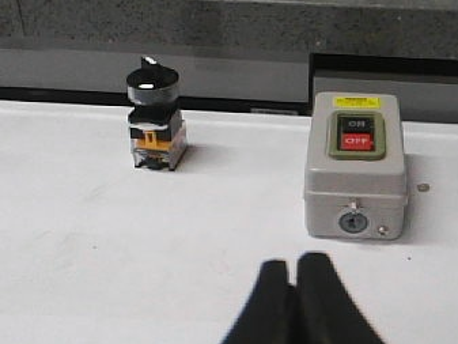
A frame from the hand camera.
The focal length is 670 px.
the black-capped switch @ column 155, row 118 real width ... 3.4 centimetres.
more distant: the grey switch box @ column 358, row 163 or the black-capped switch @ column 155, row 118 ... The black-capped switch.
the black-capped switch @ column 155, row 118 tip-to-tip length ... 7.8 centimetres.
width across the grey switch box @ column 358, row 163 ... 5.7 centimetres.
